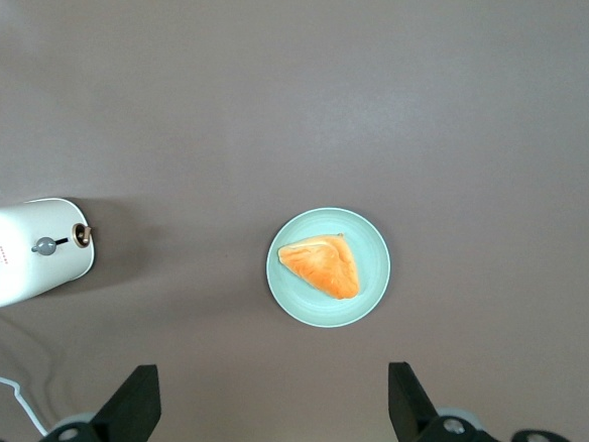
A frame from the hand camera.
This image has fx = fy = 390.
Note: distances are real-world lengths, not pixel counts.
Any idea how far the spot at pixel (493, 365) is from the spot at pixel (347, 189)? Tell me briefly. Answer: roughly 407 mm
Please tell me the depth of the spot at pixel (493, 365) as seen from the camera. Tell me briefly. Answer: 669 mm.
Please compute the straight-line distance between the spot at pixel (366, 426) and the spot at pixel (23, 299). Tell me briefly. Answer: Roughly 583 mm.
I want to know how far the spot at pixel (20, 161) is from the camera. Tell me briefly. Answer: 636 mm from the camera.
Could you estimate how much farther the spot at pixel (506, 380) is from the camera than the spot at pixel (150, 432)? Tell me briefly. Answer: My estimate is 543 mm.
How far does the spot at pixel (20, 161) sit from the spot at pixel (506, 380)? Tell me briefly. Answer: Just about 907 mm.
